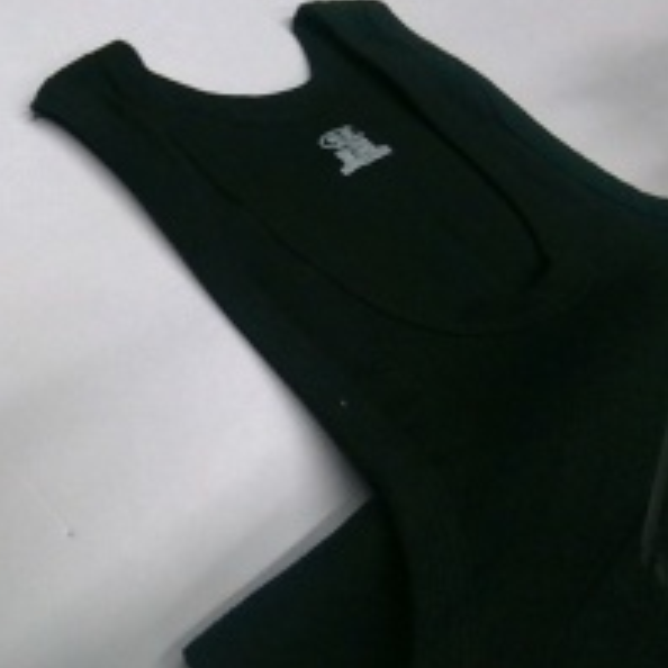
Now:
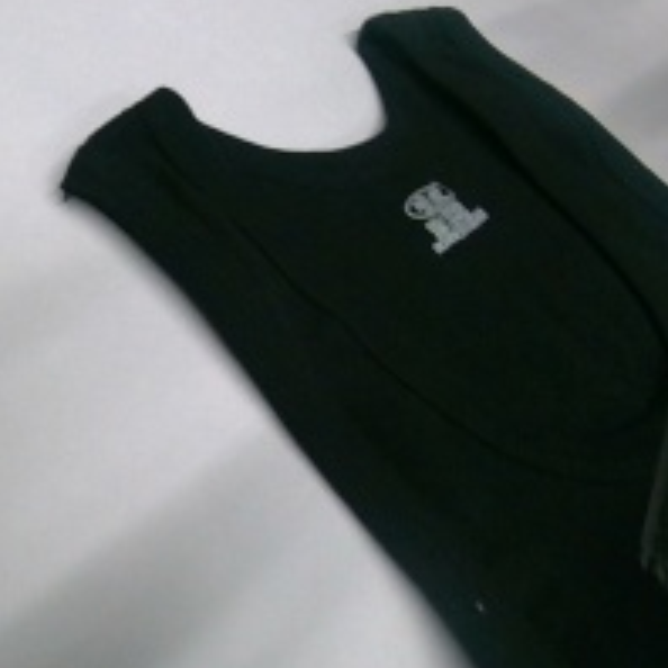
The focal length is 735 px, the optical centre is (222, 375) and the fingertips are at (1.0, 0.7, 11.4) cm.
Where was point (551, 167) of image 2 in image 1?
[452, 118]
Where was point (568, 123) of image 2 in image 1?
[471, 87]
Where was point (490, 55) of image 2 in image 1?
[407, 35]
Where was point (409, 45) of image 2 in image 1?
[337, 26]
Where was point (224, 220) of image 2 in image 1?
[162, 137]
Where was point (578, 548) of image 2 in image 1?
[440, 377]
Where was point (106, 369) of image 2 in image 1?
[60, 235]
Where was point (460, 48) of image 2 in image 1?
[381, 29]
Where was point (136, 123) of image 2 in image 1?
[95, 65]
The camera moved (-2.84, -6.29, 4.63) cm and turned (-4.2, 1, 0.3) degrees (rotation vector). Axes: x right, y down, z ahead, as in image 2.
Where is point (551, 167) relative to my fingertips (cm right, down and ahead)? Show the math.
Same point in image 1: (452, 118)
Lens distortion: small
With the camera's turn undone = (452, 118) rotated by (4.2, -1, -0.3) degrees = (443, 56)
Parallax in y = 56 − 167 = -111 px
Pixels from centre = 56 − 375 = -319 px
Depth = (focal length × move down − pixels from centre × move ahead) ÷ parallax = (735 × (-6.29) − (-319) × 4.63) ÷ (-111) = (-4623.15 − (-1476.97)) ÷ (-111) = -3146.18 ÷ (-111) = 28.3 cm
Right of the camera ≈ 12.8 cm
Down from the camera ≈ -8.1 cm
Offset = (right, down, depth) − fingertips = (12.8, -8.1, 28.3) − (1.0, 0.7, 11.4) = (11.8, -8.8, 16.9) cm
Would closing now pinch that exact spot? no
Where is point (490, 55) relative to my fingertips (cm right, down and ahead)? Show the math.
Same point in image 1: (407, 35)
Lens distortion: small
With the camera's turn undone = (407, 35) rotated by (4.2, -1, -0.3) degrees = (398, -32)
Parallax in x = 398 − 490 = -92 px
Pixels from centre = 398 − 222 = 176 px
Depth = (focal length × move right − pixels from centre × move ahead) ÷ parallax = (735 × (-2.84) − 176 × 4.63) ÷ (-92) = (-2087.4 − 814.88) ÷ (-92) = -2902.28 ÷ (-92) = 31.5 cm
Right of the camera = (x − centre x) × depth ÷ focal length = (490 − 222) × 31.5 ÷ 735 = 11.5 cm
Down from the camera = (y − centre y) × depth ÷ focal length = (55 − 375) × 31.5 ÷ 735 = -13.7 cm
Offset = (right, down, depth) − fingertips = (11.5, -13.7, 31.5) − (1.0, 0.7, 11.4) = (10.5, -14.4, 20.1) cm
Would closing now pinch that exact spot? no
